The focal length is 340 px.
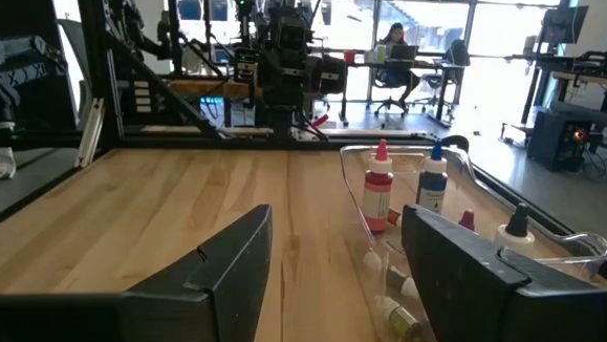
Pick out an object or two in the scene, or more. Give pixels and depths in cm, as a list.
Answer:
- person [395, 35]: 416.5 cm
- red-capped bottle [377, 188]: 42.1 cm

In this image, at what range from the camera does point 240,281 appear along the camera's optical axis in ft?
0.246

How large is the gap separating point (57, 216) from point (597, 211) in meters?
3.084

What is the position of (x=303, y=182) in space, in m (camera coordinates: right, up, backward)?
(0.000, -0.019, -0.603)

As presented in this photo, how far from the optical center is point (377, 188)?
0.421 m

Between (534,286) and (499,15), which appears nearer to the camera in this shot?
(534,286)

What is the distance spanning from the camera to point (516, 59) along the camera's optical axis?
3.868 m

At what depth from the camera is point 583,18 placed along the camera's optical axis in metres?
3.447

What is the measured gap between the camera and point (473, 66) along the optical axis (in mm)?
4266

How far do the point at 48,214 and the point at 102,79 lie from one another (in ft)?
1.106

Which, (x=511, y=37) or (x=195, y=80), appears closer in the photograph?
(x=195, y=80)

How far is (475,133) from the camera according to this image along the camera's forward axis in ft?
13.703

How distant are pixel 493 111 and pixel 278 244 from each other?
187.06 inches

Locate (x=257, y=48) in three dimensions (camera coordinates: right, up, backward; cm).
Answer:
(-7.9, 21.0, -58.8)

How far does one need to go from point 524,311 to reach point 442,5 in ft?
15.808

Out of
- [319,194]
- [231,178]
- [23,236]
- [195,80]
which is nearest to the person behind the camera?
[23,236]

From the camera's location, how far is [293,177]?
623 mm

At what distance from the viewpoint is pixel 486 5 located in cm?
404.9
